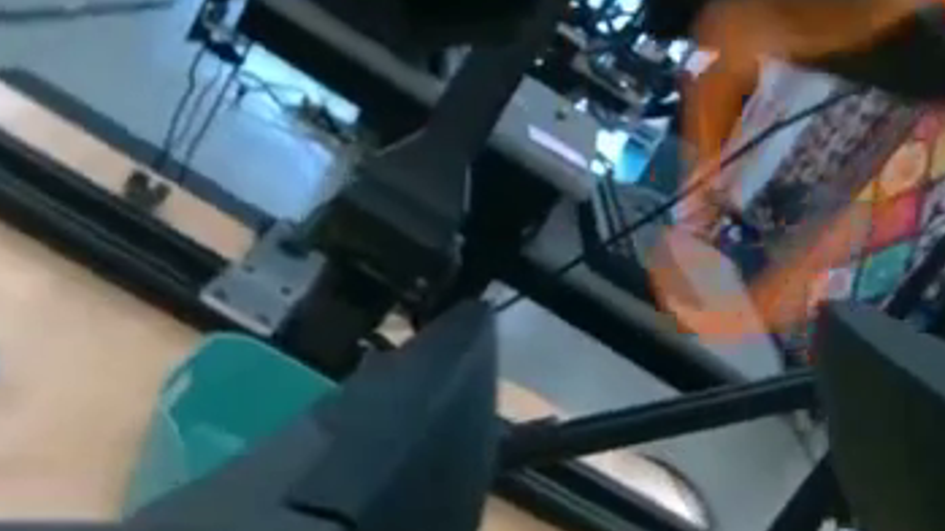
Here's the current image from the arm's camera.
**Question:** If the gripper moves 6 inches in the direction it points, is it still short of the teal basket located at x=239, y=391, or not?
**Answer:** Yes.

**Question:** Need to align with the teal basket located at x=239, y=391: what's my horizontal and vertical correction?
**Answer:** The offset is 7.6 inches left and 8.0 inches down.

